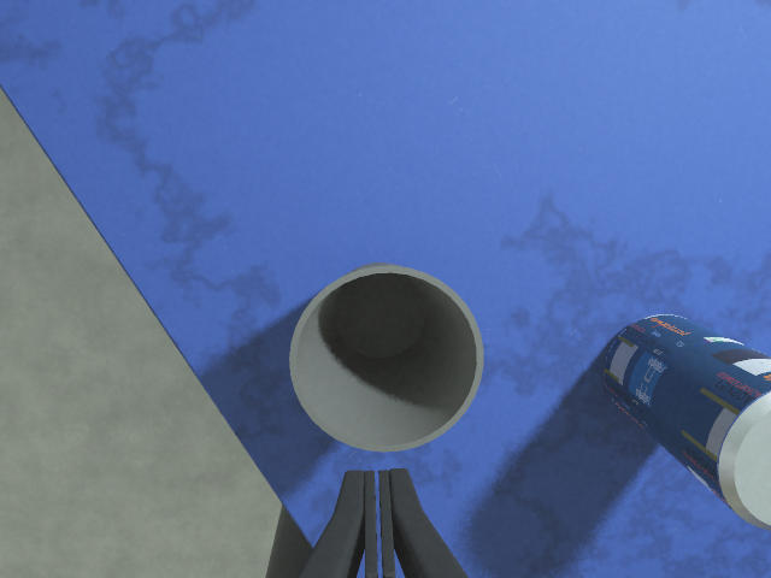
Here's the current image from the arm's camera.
[request] If I wanted my jaws lined up with the can, how far would I slide sideways? Tell me briefly.
[reply] 14.3 centimetres right to line up with the can.
[request] What's the offset between my fingertips and the surface at <559, 178>, per axis of my own frame? Tell me briefly.
[reply] Looks like 10.7 centimetres right, 5.8 centimetres up and 21.1 centimetres forward.
[request] Find the left/right offset of the cup relative to the tips of the gripper. Tell me briefly.
[reply] It comes to 0.9 centimetres right.
[request] Would the gripper still be short of the cup after advancing 14 centimetres in the direction it points? Return a boolean.
[reply] True
[request] How far from the tips of my gripper is the surface at <496, 355>? Tell me briefly.
[reply] roughly 22.4 centimetres
